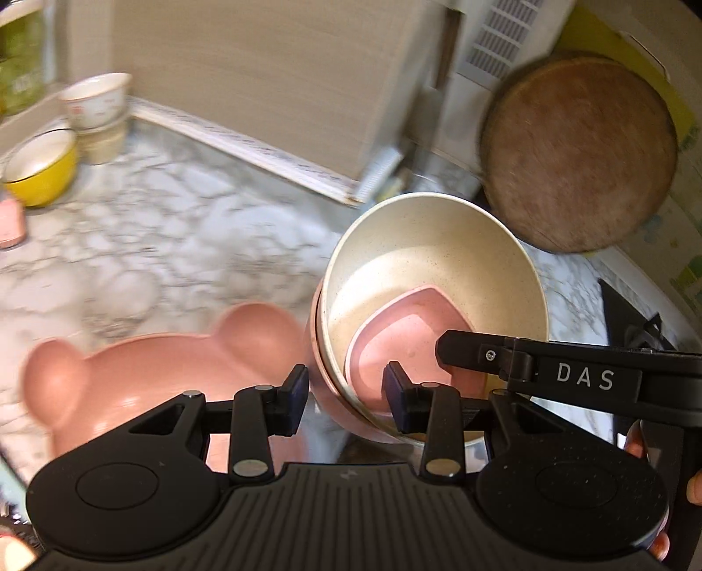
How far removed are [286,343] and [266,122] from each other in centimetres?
26.3

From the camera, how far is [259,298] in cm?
32.4

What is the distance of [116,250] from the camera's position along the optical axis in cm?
30.4

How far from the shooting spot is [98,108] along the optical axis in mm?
298

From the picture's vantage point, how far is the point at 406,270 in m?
0.173

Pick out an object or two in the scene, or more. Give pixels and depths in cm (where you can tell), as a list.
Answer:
- round brown wooden board (579,153): 37.3 cm
- yellow bowl (39,169)
- cream speckled round bowl (421,263): 17.2 cm
- small pink heart-shaped dish (408,347)
- pink outer bowl (316,351)
- pink bear-eared bowl (145,369): 20.8 cm

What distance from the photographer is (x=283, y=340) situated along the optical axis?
0.248 metres

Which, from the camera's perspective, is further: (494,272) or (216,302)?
(216,302)

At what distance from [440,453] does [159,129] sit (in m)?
0.523

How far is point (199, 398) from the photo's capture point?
0.090m

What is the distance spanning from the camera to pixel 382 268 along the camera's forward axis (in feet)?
0.560

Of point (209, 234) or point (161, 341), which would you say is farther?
point (209, 234)

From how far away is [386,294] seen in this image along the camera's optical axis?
17.6 centimetres

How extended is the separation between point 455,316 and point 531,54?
454 mm

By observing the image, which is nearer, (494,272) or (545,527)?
(545,527)

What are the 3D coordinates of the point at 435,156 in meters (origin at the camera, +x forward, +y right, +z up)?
(0.520, 0.152, 0.235)

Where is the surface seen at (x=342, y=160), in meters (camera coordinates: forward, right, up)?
(0.345, -0.006, 0.146)

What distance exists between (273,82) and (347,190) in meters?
0.153
